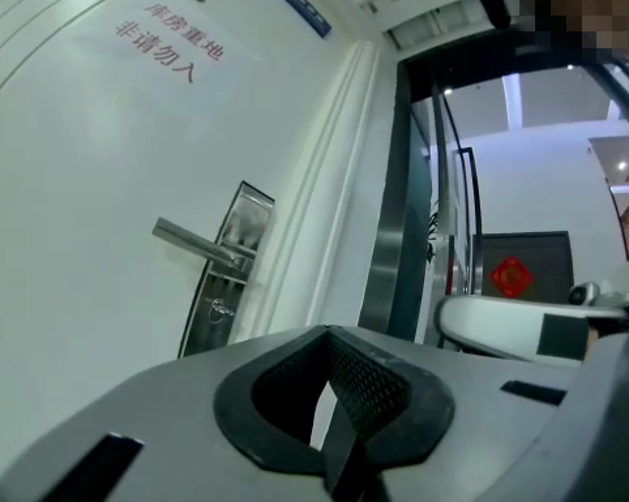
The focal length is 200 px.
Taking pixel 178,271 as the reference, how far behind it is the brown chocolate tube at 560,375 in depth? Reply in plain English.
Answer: I can't tell, because I don't see any brown chocolate tube.
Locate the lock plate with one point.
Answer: 229,260
